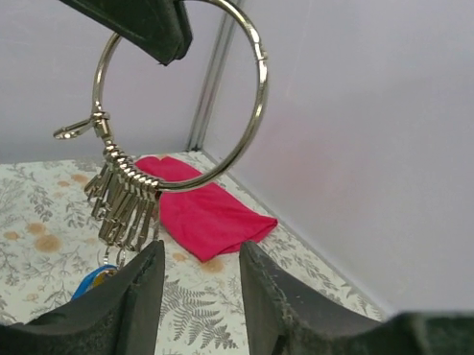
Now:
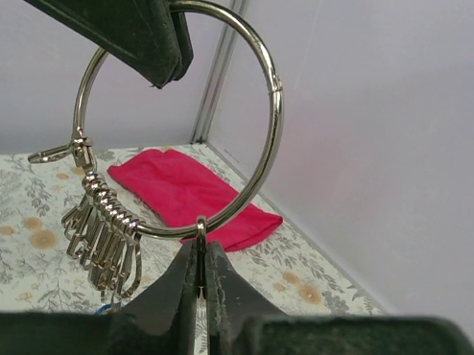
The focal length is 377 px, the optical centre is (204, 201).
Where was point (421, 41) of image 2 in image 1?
[403, 49]
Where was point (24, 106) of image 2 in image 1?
[25, 117]
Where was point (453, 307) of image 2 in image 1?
[442, 300]
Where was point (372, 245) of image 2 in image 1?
[364, 243]
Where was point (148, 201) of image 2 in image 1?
hidden
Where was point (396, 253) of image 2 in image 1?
[387, 251]
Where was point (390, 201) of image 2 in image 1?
[379, 201]
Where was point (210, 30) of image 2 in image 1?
[203, 42]
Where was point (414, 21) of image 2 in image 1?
[396, 30]
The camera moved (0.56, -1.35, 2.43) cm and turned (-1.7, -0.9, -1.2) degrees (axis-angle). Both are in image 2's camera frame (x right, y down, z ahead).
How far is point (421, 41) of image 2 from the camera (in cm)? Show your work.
Match in image 1: (403, 49)
Lens distortion: small
With the camera's turn undone = (403, 49) rotated by (1.7, 0.9, 1.2) degrees = (417, 39)
Parallax in x = 417 - 421 = -4 px, too small to triangulate
Depth ~ 56.4 cm
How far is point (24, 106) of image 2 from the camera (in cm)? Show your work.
Match in image 1: (25, 117)
Lens distortion: small
With the camera's turn undone = (25, 117) rotated by (1.7, 0.9, 1.2) degrees = (33, 102)
Parallax in x = 33 - 24 = 9 px, too small to triangulate
Depth ~ 73.8 cm
